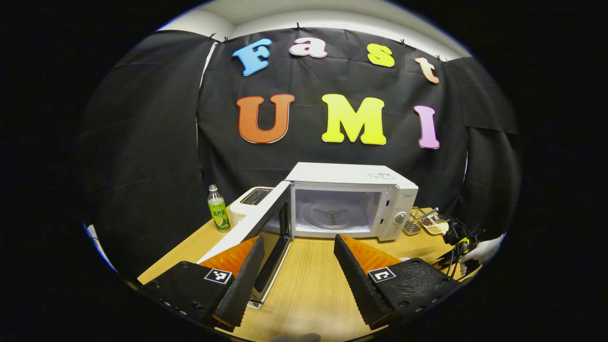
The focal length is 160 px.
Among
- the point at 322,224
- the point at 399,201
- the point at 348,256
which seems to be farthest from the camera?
the point at 322,224

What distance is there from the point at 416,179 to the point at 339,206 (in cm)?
52.4

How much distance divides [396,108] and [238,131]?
85.1 cm

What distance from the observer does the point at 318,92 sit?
26.00 inches

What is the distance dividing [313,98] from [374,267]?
0.770 meters

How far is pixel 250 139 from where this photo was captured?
70.3 centimetres

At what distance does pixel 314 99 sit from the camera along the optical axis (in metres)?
0.669

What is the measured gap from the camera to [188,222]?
63.9 centimetres

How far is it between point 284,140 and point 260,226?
21.88 inches

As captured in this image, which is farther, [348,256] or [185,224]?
[185,224]

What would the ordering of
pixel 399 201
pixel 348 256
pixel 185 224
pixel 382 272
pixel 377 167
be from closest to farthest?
1. pixel 382 272
2. pixel 348 256
3. pixel 399 201
4. pixel 377 167
5. pixel 185 224

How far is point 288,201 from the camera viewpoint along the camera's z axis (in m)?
0.407

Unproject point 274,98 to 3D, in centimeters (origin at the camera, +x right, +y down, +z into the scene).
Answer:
(-14.6, -42.3, 66.6)

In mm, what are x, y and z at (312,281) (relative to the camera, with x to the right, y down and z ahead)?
(23, 313, 292)

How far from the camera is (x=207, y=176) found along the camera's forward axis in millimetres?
744

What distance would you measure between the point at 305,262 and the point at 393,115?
0.846m

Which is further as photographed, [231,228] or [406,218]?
[231,228]

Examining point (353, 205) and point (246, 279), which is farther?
point (353, 205)

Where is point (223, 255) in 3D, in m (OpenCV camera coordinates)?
(-0.064, 0.074, 0.091)

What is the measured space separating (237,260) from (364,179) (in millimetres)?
397

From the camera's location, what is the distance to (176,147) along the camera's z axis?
0.553m

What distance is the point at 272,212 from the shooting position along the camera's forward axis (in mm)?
299

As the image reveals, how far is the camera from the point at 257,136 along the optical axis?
703 millimetres
